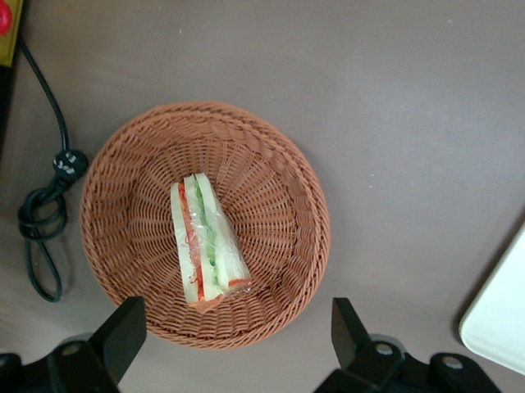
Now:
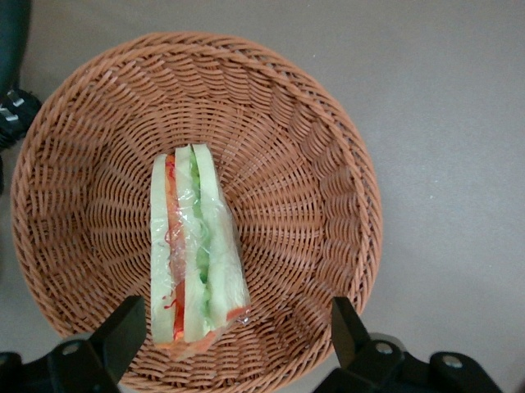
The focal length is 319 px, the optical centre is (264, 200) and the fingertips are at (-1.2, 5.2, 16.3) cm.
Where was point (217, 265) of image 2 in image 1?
[219, 253]
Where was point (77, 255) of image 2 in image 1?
[127, 259]
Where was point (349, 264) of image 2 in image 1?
[311, 242]
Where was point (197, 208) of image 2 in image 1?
[203, 218]
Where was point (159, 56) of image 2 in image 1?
[164, 120]
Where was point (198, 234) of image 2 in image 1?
[205, 236]
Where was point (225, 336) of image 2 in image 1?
[237, 303]
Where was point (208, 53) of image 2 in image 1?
[196, 115]
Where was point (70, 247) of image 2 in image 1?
[121, 254]
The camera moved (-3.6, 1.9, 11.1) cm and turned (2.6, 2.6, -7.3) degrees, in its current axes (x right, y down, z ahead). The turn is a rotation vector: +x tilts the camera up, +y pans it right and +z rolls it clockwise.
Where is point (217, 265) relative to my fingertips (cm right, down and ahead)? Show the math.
Same point in image 1: (219, 253)
Lens distortion: small
Corrected for the turn = (219, 253) rotated by (-2.6, -2.6, 7.3) degrees = (196, 261)
Disparity in x = 196 - 217 = -21 px
Pixels from centre = 196 - 264 = -68 px
Depth = (focal length * move right - pixels from centre * move ahead) / disparity = (319 * (-3.6) - (-68) * 11.1) / (-21) = (-1148.4 - (-754.8)) / (-21) = -393.6 / (-21) = 18.7 cm
Right of the camera = (x - centre x) * depth / focal length = (217 - 264) * 18.7 / 319 = -2.8 cm
Down from the camera = (y - centre y) * depth / focal length = (265 - 200) * 18.7 / 319 = 3.8 cm
From the fingertips = (right, down, depth) - fingertips = (-2.8, 3.8, 18.7) - (-1.2, 5.2, 16.3) = (-1.6, -1.4, 2.4) cm
Between the fingers? no
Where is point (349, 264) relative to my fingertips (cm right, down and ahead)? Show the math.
Same point in image 1: (311, 242)
Lens distortion: small
Corrected for the turn = (311, 242) rotated by (-2.6, -2.6, 7.3) degrees = (290, 261)
Disparity in x = 290 - 349 = -59 px
Pixels from centre = 290 - 264 = 26 px
Depth = (focal length * move right - pixels from centre * move ahead) / disparity = (319 * (-3.6) - 26 * 11.1) / (-59) = (-1148.4 - 288.6) / (-59) = -1437 / (-59) = 24.4 cm
Right of the camera = (x - centre x) * depth / focal length = (349 - 264) * 24.4 / 319 = 6.5 cm
Down from the camera = (y - centre y) * depth / focal length = (264 - 200) * 24.4 / 319 = 4.9 cm
From the fingertips = (right, down, depth) - fingertips = (6.5, 4.9, 24.4) - (-1.2, 5.2, 16.3) = (7.7, -0.3, 8.1) cm
Between the fingers? no
